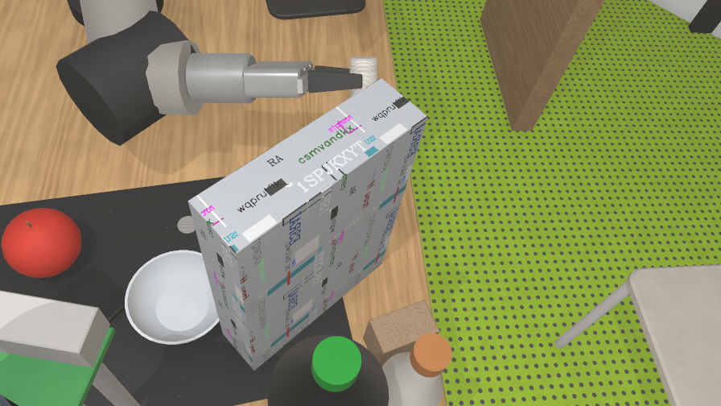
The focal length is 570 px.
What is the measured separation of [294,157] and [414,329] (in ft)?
0.890

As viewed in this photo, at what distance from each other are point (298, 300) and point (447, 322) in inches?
47.42

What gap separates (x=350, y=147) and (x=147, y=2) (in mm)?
364

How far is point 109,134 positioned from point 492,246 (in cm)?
143.0

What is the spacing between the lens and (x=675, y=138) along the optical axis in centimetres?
223.2

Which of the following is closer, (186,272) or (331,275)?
(331,275)

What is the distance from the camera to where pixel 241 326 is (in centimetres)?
55.3

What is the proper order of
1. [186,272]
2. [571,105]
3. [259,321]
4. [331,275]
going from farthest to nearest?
1. [571,105]
2. [186,272]
3. [331,275]
4. [259,321]

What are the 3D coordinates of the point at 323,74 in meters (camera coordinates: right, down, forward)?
(-0.040, -0.138, 0.618)

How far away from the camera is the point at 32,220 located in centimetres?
63.5

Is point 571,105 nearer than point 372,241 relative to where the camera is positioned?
No

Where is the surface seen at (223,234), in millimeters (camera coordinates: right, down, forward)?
(-99, 22, 413)

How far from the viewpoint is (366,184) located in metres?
0.502

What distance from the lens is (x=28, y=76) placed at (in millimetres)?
838

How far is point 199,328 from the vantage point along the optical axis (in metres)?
0.657

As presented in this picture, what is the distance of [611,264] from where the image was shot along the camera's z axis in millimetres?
1891

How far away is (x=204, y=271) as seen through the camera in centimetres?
68.4

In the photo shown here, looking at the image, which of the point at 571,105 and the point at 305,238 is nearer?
the point at 305,238

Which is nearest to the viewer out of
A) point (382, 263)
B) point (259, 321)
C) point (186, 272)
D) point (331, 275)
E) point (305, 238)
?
point (305, 238)

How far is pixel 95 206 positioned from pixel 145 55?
22.7cm

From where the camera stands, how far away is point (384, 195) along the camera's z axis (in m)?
0.556

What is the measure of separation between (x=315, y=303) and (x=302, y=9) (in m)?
0.551

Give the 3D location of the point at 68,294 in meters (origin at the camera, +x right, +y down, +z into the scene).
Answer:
(-0.336, 0.105, 0.662)
